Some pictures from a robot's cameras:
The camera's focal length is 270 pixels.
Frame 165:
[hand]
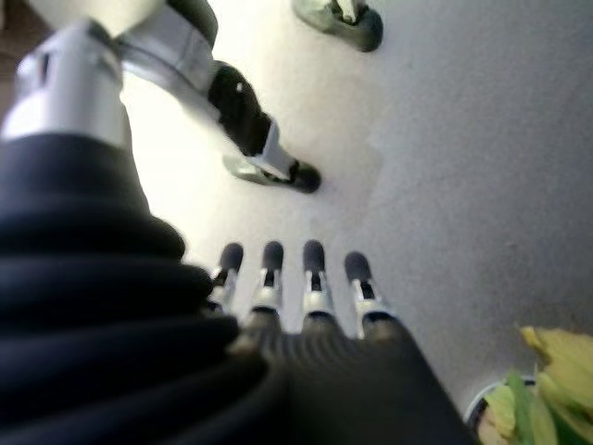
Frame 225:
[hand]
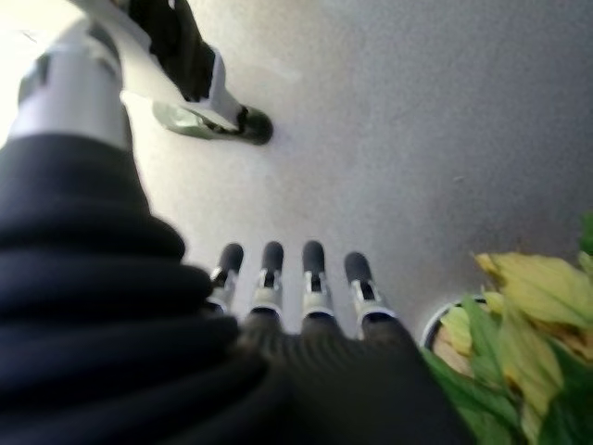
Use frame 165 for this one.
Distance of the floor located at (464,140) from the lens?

50.8 centimetres

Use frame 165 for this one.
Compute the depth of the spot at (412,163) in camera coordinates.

51.7 centimetres

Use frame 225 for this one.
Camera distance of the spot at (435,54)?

48.4 centimetres

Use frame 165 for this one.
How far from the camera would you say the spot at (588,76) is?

47.7 centimetres

